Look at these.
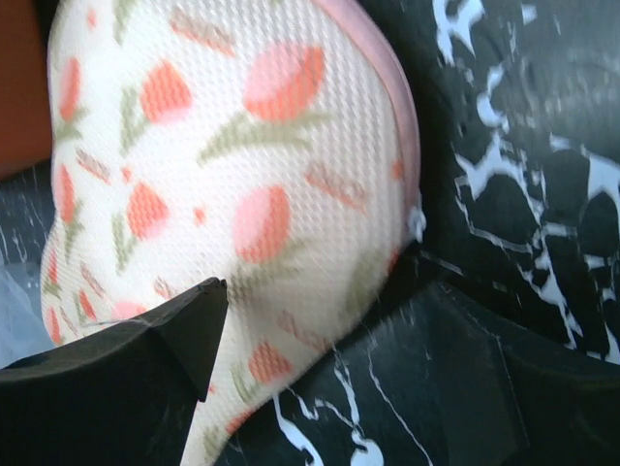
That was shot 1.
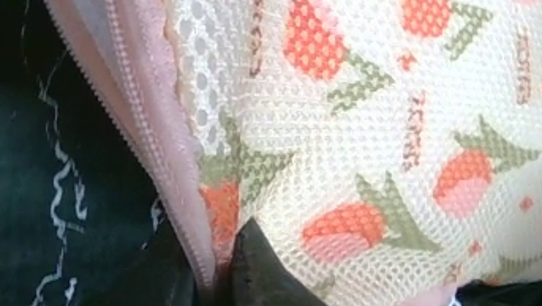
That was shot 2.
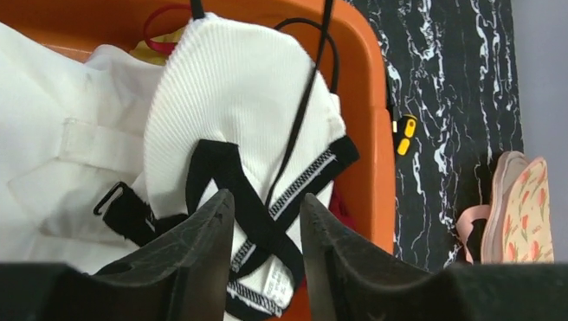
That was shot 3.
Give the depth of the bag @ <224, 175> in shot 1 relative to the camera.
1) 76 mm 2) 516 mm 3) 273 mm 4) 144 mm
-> 4
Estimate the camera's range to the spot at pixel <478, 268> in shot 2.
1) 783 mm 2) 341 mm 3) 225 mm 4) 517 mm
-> 3
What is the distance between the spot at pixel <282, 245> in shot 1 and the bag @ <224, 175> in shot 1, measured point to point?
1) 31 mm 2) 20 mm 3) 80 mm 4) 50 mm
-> 1
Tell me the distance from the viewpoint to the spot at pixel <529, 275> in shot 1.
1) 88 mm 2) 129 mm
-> 2
